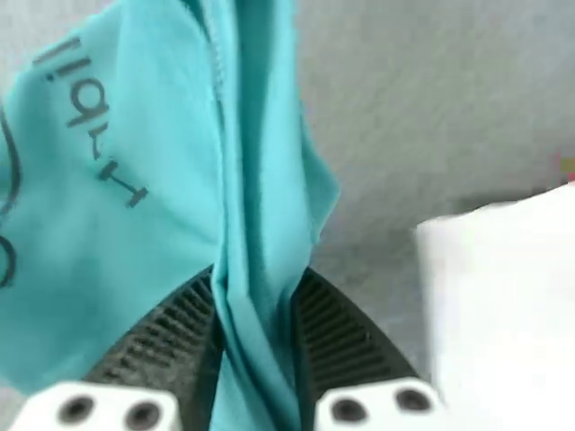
Q: Out of the point at column 267, row 323 and the point at column 342, row 259, which one is the farther away?
A: point at column 342, row 259
Q: distance from camera to the point at column 364, row 373? Answer in cm. Just the number.
A: 8.4
Q: Taking the point at column 304, row 304 as the reference, how far behind it is the point at column 511, row 136 in depth? Answer in cm. Just the number.
A: 12.5
